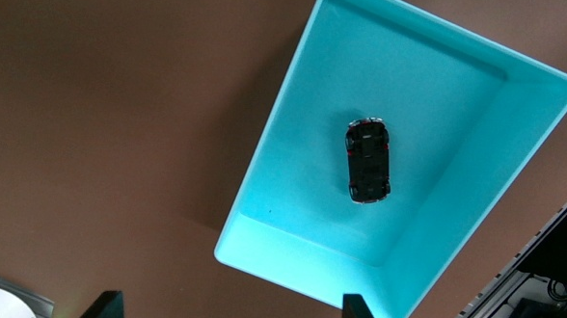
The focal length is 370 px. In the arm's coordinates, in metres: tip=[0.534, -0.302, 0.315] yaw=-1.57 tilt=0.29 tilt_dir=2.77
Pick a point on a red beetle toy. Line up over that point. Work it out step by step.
Red beetle toy: pixel (366, 162)
Where the gripper would land: (277, 116)
Gap right in the image: about 0.108 m
Gap up in the image: about -0.046 m
Image right, in the arm's axes = (cos(yaw), sin(yaw)) = (cos(-1.57), sin(-1.57)) = (0.001, -1.000)
Image up, in the arm's axes = (-sin(yaw), cos(yaw)) = (1.000, 0.001)
Move = gap right * image right + gap up * image up = 0.108 * (0.001, -1.000) + (-0.046) * (1.000, 0.001) = (-0.046, -0.108) m
Target = tip + move = (0.534, -0.302) + (-0.046, -0.108) = (0.488, -0.410) m
Distance to move = sqrt((-0.046)^2 + (-0.108)^2) = 0.117 m
Lined up before moving (within 0.02 m)? 0.117 >= 0.02, so no
